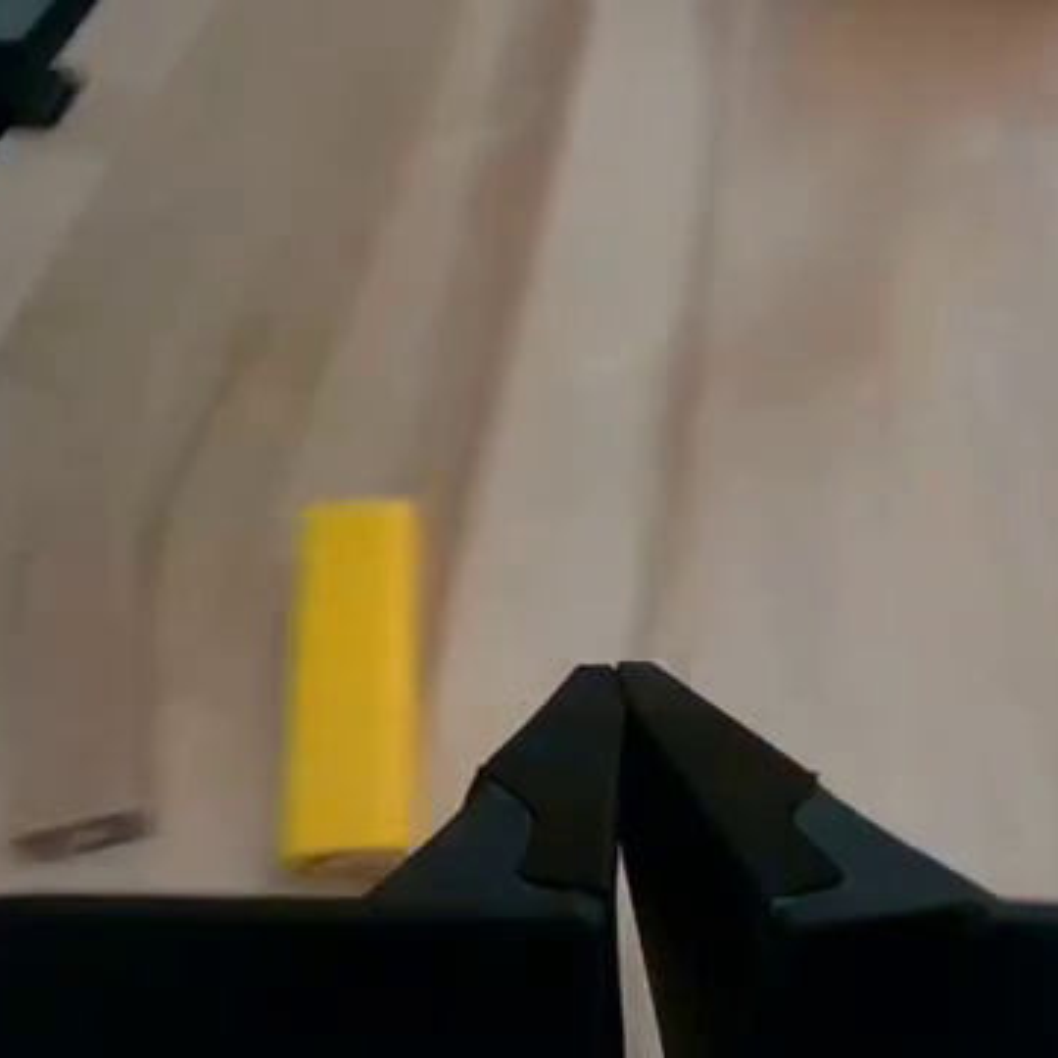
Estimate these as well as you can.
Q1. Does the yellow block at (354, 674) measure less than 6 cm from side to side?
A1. yes

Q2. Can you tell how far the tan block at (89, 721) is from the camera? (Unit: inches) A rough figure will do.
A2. 7 in

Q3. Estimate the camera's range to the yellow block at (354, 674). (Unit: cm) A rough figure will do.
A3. 18 cm

